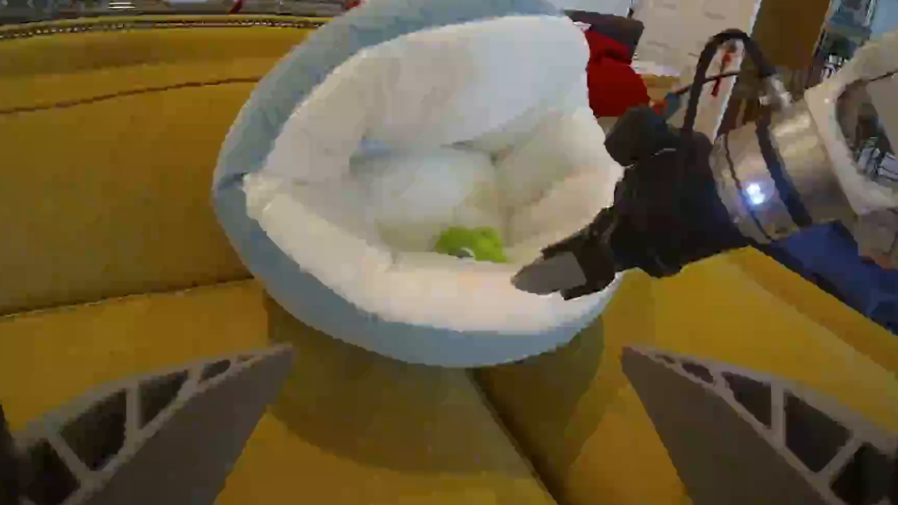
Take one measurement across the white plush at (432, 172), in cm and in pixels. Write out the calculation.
Physical size ≈ 24.3 cm
Edge pixels: (432, 27), (432, 325)
Size in pixels = 325 - 27 = 298 px
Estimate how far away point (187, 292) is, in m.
0.559
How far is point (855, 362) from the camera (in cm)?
62.4
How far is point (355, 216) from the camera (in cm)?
42.4
